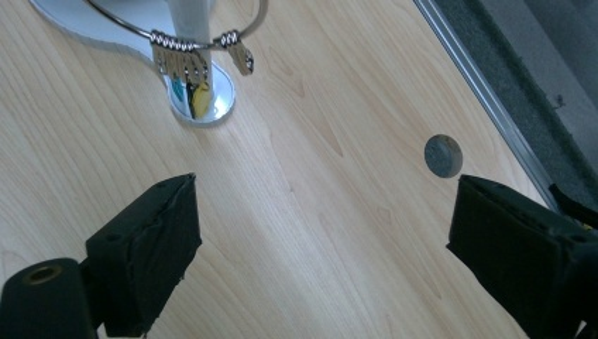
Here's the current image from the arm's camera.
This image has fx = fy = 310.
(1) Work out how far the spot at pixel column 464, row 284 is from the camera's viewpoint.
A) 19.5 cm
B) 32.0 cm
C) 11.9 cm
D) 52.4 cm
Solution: B
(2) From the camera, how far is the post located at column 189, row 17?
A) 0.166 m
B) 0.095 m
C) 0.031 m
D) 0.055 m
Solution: A
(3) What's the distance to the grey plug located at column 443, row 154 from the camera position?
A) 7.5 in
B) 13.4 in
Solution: B
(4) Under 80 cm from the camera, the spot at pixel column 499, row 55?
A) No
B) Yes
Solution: A
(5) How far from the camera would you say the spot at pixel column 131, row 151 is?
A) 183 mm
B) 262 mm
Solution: B
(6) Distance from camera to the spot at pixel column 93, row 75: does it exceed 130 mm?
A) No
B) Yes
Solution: B
